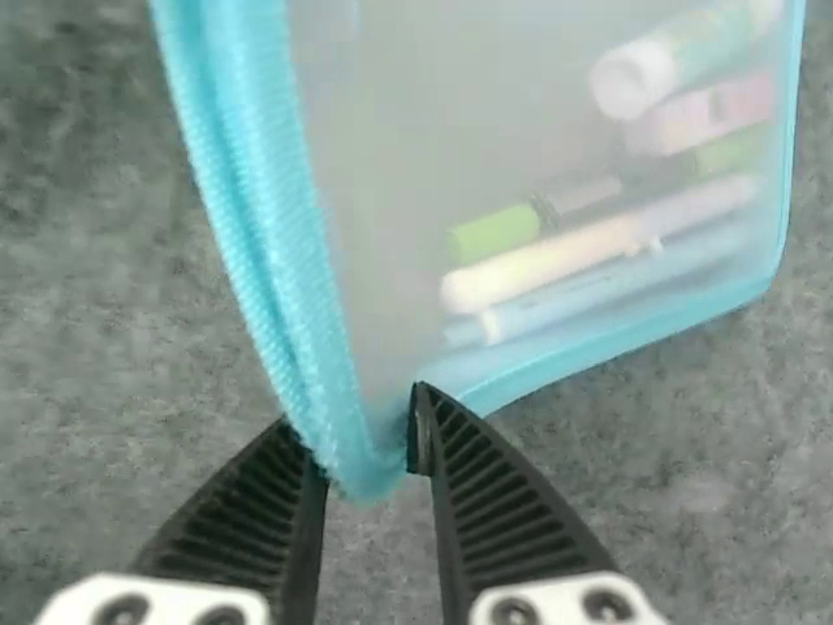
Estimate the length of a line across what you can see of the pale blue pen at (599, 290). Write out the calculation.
Physical span ≈ 1.1 cm
Opposite edges: (592, 272), (604, 303)
Apparent span = √((604 - 592)² + (303 - 272)²) = 33 px
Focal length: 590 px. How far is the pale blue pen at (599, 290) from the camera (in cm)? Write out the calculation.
Distance = focal length × physical span / apparent span = 590 × 1.1 / 33 = 19.7 cm
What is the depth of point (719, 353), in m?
0.22
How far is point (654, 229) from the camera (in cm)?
19.8
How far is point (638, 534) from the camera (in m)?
0.22
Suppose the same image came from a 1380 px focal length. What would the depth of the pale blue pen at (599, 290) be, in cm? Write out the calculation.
Distance = focal length × physical span / apparent span = 1380 × 1.1 / 33 = 46.0 cm
